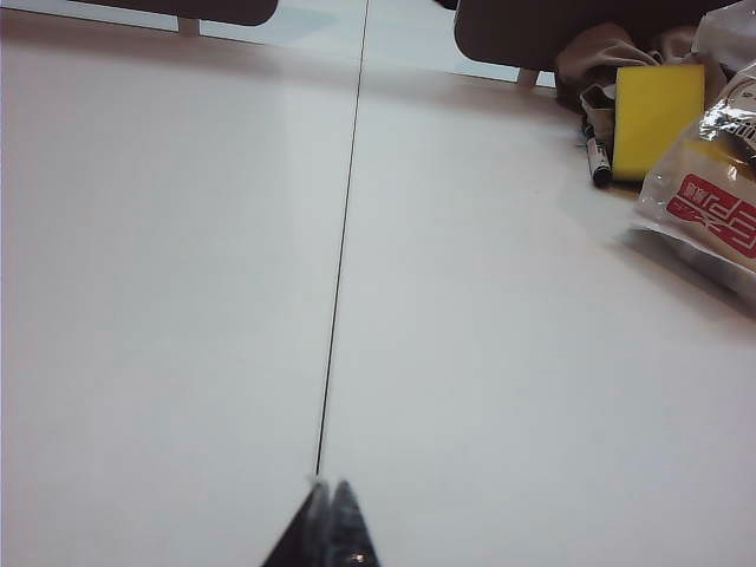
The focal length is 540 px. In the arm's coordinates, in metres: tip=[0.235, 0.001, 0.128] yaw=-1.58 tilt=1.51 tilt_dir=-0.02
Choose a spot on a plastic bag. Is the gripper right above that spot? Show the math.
Plastic bag: pixel (709, 202)
Where the gripper would land: below the image
Gap right in the image ≈ 0.225 m
Gap up in the image ≈ 0.267 m
Image right, in the arm's axes = (cos(yaw), sin(yaw)) = (cos(-1.58), sin(-1.58)) = (-0.009, -1.000)
Image up, in the arm's axes = (-sin(yaw), cos(yaw)) = (1.000, -0.009)
Move = gap right * image right + gap up * image up = 0.225 * (-0.009, -1.000) + 0.267 * (1.000, -0.009) = (0.265, -0.227) m
Goal = tip + move = (0.235, 0.001) + (0.265, -0.227) = (0.500, -0.226) m
Length of the move = sqrt(0.265^2 + (-0.227)^2) = 0.349 m
Lined up (within 0.02 m)? 0.349 >= 0.02, so no
